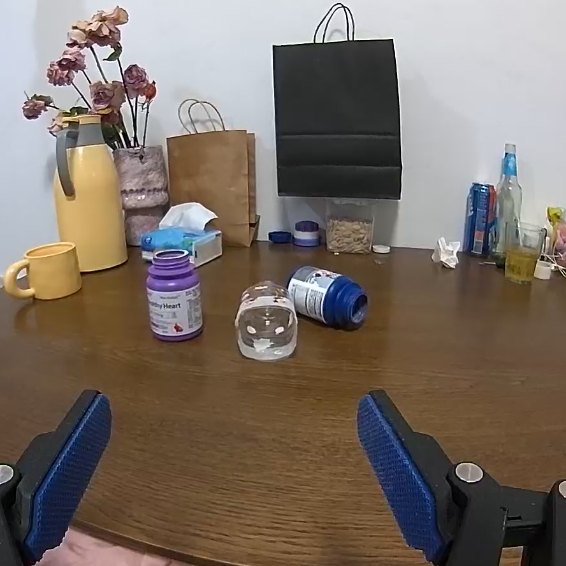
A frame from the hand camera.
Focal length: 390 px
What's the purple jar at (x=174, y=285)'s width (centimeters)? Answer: 6 cm
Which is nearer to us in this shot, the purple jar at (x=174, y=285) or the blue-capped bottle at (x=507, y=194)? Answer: The purple jar
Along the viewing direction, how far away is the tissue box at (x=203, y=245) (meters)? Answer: 0.74 m
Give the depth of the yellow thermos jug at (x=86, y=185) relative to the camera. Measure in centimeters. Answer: 68 cm
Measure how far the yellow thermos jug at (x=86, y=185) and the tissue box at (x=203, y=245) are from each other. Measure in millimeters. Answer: 251 mm
